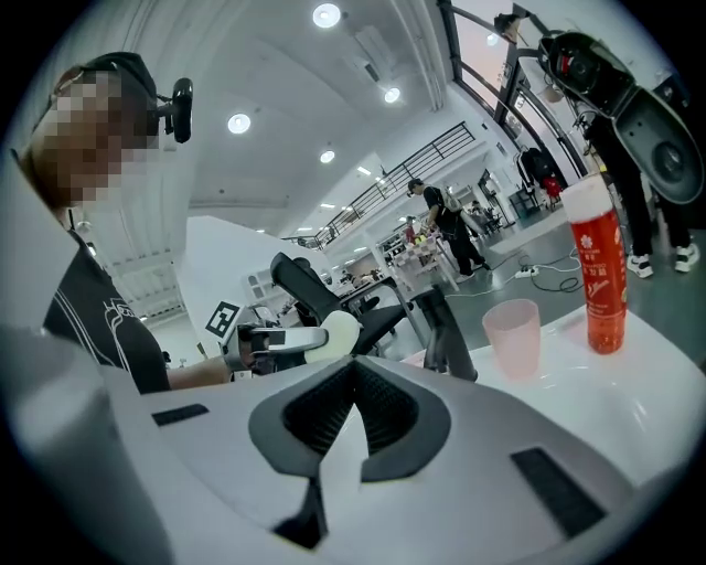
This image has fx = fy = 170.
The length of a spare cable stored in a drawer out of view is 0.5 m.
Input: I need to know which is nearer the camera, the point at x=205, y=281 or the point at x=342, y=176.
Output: The point at x=205, y=281
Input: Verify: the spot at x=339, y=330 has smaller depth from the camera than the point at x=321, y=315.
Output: Yes
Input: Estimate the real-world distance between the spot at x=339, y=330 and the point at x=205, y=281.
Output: 3.59 m
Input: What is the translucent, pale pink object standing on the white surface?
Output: It is a cup.
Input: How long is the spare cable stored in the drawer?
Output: The spare cable is 0.5 m long.
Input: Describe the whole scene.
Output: A fisheye view looks past a gripper into a large, bright indoor space with round ceiling lights and an upper level with a railing. A person in a dark top and cap, with their face blurred out, is on the left, and a white surface with a few items is on the right. Other people are standing further back in the room.
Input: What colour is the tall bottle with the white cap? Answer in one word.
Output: Red
